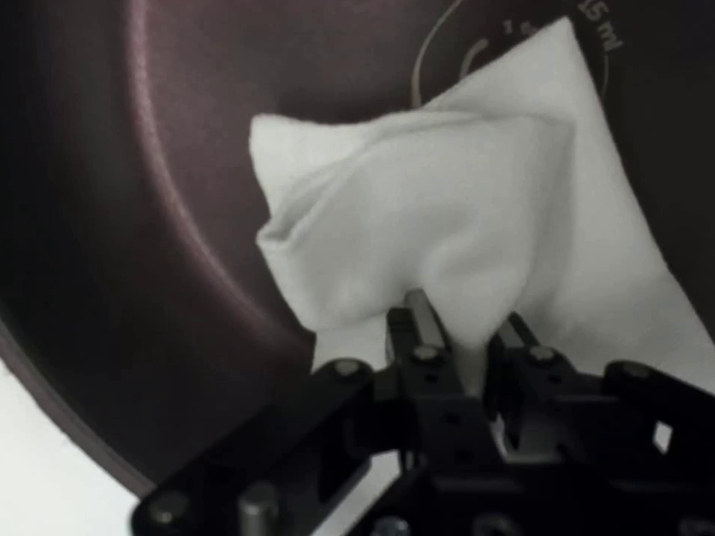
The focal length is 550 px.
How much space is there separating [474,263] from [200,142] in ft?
0.312

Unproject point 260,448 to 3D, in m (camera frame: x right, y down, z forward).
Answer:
(-0.017, 0.032, 0.097)

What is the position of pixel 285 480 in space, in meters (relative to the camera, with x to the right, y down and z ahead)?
(-0.013, 0.037, 0.096)

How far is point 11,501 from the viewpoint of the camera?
23.4cm

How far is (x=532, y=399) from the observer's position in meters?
0.111

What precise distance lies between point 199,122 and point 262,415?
106 mm

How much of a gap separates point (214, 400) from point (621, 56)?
0.165m

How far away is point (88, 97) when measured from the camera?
164 mm

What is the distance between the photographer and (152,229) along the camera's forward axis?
179mm

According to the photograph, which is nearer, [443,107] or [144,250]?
[443,107]

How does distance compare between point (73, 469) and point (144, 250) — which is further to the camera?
point (73, 469)

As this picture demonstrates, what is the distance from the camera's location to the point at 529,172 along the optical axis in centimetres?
14.5

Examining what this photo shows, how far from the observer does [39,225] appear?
15.6cm

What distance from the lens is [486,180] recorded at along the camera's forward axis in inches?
5.70

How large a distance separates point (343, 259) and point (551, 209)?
0.060m

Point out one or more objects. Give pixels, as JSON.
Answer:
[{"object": "pale ring", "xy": [418, 66]}]

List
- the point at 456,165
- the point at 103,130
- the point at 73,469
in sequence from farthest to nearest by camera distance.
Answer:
the point at 73,469
the point at 103,130
the point at 456,165

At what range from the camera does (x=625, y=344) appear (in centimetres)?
16.3
